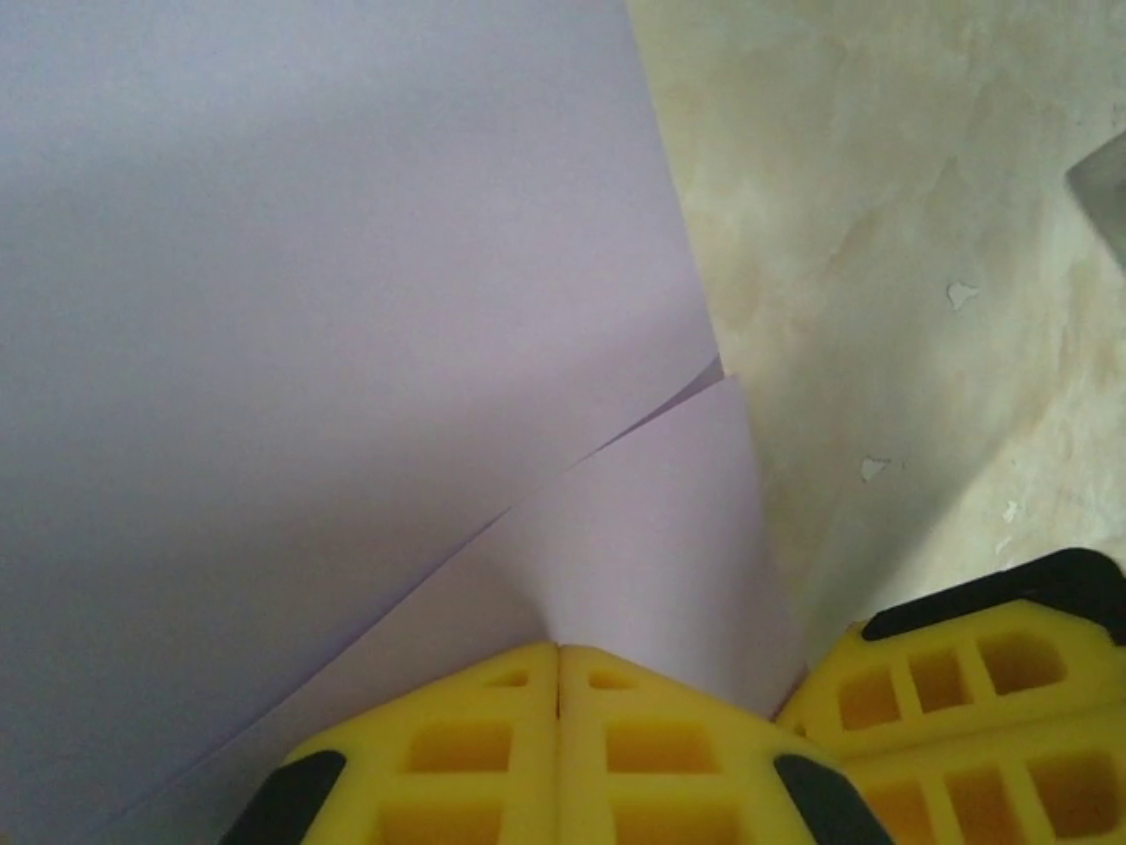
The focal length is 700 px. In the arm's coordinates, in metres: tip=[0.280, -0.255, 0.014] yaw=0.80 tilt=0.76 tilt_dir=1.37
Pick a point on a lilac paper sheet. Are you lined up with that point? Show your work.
Lilac paper sheet: pixel (319, 317)
Going straight down, the gripper lands at: (543, 673)
Gap right in the picture ≈ -0.030 m
Gap up in the picture ≈ 0.047 m
Picture right, in the arm's axes = (cos(yaw), sin(yaw)) = (cos(0.80), sin(0.80)) = (0.697, 0.717)
Picture up, in the arm's axes = (-sin(yaw), cos(yaw)) = (-0.717, 0.697)
Move = gap right · picture right + gap up · picture up = -0.030 · (0.697, 0.717) + 0.047 · (-0.717, 0.697) = (-0.055, 0.011) m
New position = tip + move = (0.280, -0.255) + (-0.055, 0.011) = (0.225, -0.244) m
Distance to move = √((-0.055)² + 0.011²) = 0.056 m
Lined up (within 0.02 m)? 0.056 ≥ 0.02, so no
